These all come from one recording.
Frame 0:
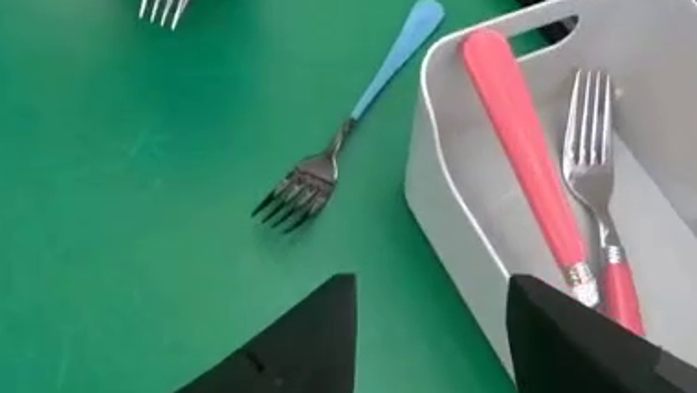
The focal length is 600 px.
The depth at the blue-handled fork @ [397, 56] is 32.3 cm.
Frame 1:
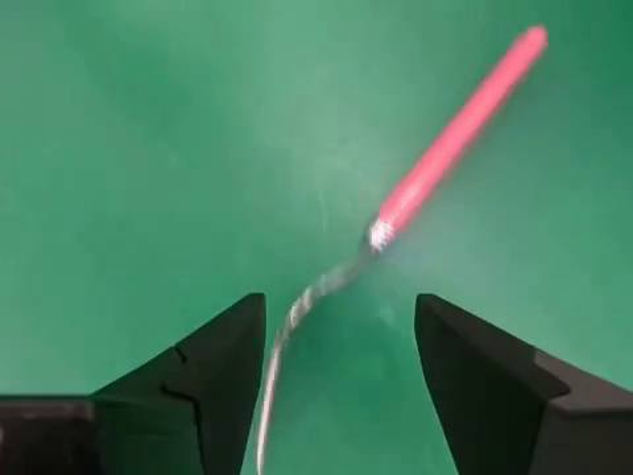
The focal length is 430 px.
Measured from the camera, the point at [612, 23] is 17.8 cm away.
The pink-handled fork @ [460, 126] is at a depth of 17.0 cm.
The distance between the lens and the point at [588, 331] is 16.6 cm.
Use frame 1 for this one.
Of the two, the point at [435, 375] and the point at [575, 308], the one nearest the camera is the point at [435, 375].
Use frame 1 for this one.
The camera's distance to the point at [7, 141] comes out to 19.3 cm.
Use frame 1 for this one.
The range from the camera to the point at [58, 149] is 19.0 cm.
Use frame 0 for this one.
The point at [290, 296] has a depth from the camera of 25.9 cm.
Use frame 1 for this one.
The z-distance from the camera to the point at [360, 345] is 17.2 cm.
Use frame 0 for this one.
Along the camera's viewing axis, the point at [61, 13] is 31.4 cm out.
